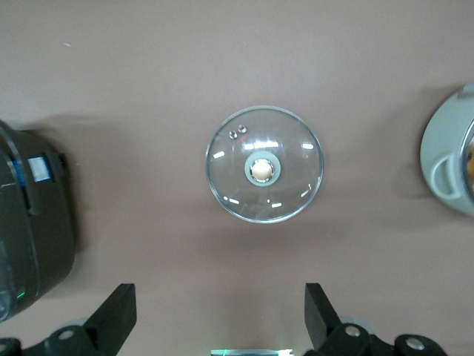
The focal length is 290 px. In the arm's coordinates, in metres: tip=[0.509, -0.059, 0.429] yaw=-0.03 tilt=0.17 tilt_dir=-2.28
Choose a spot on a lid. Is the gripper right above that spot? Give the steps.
Lid: pixel (265, 163)
Where the gripper would land: (256, 168)
Offset right in the picture ≈ 0.017 m
Offset up in the picture ≈ 0.009 m
Picture right, in the arm's axes = (cos(yaw), sin(yaw)) = (cos(-0.03), sin(-0.03)) = (1.000, -0.030)
Picture up, in the arm's axes = (-sin(yaw), cos(yaw)) = (0.030, 1.000)
Move = offset right · picture right + offset up · picture up = 0.017 · (1.000, -0.030) + 0.009 · (0.030, 1.000) = (0.017, 0.008) m
New position = tip + move = (0.509, -0.059) + (0.017, 0.008) = (0.526, -0.051) m
Length of the move = √(0.017² + 0.008²) = 0.019 m
Lined up (within 0.02 m)? 0.019 < 0.02, so yes
